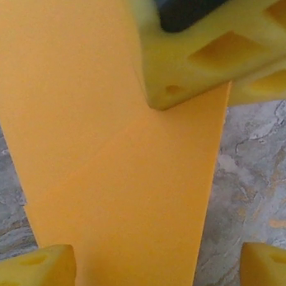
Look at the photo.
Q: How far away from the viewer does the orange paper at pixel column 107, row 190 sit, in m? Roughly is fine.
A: 0.10m
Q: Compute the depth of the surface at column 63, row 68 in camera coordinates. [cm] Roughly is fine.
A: 12cm
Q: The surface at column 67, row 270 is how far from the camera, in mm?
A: 88mm
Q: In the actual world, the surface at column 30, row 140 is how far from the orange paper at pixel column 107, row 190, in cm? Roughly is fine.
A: 5cm
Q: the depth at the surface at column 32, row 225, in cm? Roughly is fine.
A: 13cm
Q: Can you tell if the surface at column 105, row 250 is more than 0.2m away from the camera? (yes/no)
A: no
